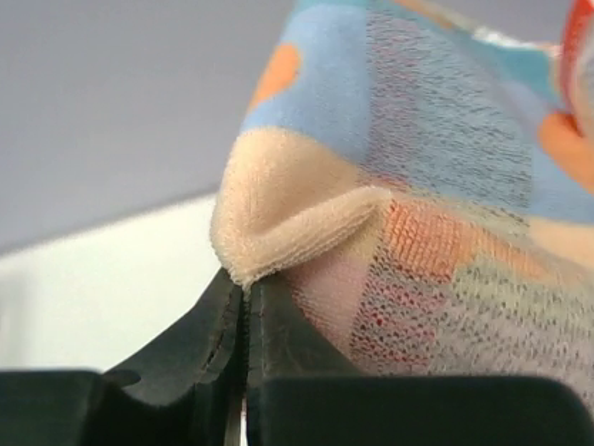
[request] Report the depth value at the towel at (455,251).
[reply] ~14.6 cm
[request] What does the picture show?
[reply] A dark gripper pinches the edge of a multicoloured, patterned cloth in front of a blurry white and grey background.
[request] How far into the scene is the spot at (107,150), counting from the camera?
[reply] ~62.5 cm
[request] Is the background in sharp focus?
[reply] No, it's blurry.
